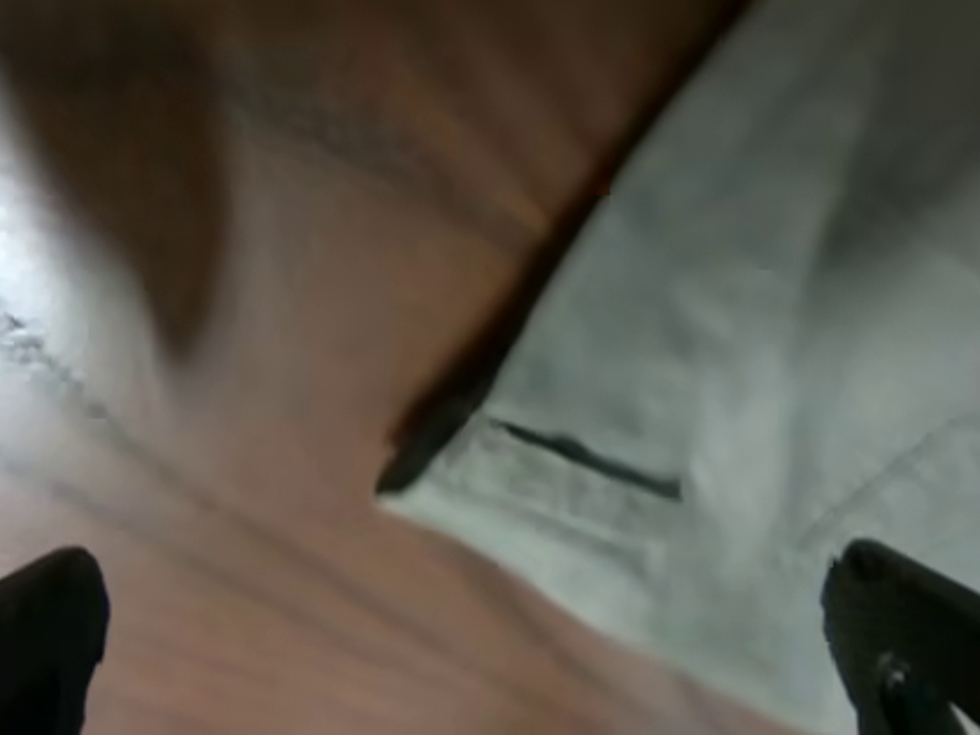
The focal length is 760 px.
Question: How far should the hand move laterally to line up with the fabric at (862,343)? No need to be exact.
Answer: right by 8cm

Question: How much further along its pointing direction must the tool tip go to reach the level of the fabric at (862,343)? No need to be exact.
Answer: 6cm

